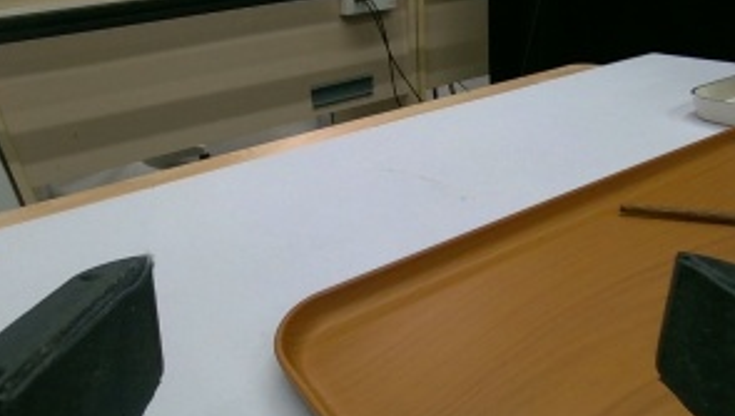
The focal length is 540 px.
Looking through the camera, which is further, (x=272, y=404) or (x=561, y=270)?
(x=561, y=270)

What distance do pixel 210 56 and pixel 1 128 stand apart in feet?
1.654

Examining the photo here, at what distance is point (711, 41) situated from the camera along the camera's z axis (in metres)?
1.083

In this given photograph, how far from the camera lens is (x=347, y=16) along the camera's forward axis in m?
1.522

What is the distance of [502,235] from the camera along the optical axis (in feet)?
0.920

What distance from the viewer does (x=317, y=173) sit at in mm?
400

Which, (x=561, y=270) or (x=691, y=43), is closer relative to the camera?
(x=561, y=270)

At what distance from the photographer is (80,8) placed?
925 mm

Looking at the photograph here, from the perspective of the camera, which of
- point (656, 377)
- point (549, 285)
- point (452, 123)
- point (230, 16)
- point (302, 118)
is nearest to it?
point (656, 377)

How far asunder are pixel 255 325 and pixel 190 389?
4.3cm

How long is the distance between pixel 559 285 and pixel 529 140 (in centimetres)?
20.7

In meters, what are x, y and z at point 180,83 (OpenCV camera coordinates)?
(-0.468, -0.310, 1.351)

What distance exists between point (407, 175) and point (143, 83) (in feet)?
3.672

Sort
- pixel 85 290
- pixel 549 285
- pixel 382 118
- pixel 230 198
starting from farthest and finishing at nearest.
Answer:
pixel 382 118
pixel 230 198
pixel 549 285
pixel 85 290

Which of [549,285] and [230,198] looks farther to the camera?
[230,198]

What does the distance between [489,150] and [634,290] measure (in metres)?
0.198

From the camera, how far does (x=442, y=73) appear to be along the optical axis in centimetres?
173.6

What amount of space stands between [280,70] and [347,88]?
217 mm

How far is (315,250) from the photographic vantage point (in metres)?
0.294

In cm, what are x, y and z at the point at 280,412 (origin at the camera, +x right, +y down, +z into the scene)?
(-3.1, 7.4, 18.9)

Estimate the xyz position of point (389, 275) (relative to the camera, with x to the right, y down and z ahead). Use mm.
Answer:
(10, 31, 249)

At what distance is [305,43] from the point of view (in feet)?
4.883

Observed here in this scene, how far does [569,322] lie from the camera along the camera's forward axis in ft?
0.719
